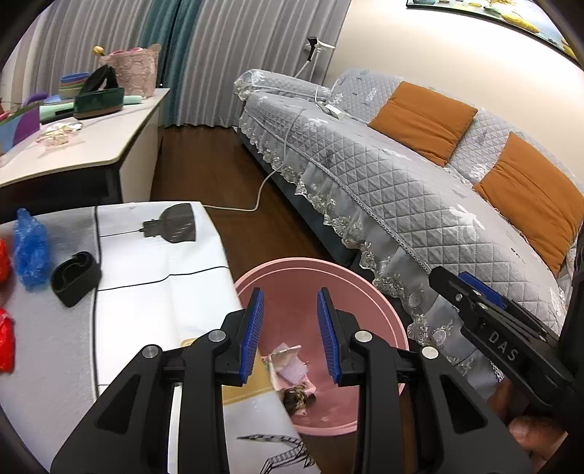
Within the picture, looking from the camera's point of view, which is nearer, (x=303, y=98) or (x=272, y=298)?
(x=272, y=298)

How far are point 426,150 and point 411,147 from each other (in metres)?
0.08

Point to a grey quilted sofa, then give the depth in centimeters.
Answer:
(402, 175), 46.3 centimeters

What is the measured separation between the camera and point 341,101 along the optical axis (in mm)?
1447

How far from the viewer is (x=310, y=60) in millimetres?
1563

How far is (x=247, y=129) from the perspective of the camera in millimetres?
1272

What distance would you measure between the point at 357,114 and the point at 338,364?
1596mm

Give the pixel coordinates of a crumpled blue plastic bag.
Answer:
(31, 252)

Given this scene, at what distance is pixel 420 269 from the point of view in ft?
1.43

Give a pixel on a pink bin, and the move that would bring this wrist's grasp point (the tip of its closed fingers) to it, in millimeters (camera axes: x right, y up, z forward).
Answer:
(365, 288), offset (114, -44, 203)

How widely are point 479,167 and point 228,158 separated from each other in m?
1.38

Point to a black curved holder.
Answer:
(75, 279)

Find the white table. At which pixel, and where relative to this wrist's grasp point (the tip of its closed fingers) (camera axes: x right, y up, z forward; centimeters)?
(153, 277), offset (-13.5, -0.4, 5.6)

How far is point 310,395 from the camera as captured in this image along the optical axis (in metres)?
0.38

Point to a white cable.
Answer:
[261,189]

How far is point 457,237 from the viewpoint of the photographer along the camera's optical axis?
353mm

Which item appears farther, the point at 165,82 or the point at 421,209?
the point at 165,82

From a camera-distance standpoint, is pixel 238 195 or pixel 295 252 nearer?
pixel 295 252

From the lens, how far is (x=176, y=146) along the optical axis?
4.138 ft

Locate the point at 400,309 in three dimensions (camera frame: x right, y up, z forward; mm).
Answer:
(275, -181, 504)

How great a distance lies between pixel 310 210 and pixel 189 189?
0.55 meters

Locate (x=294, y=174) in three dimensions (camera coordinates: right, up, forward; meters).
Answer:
(0.006, 0.243, 0.844)

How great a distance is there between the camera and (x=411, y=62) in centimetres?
99.1
